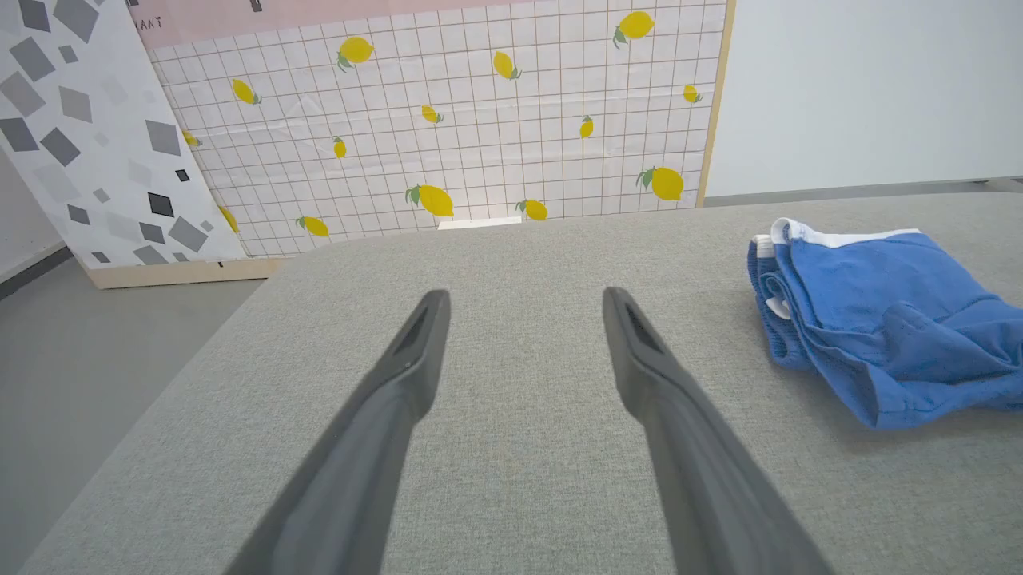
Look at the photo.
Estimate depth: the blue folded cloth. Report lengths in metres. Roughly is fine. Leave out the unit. 0.21
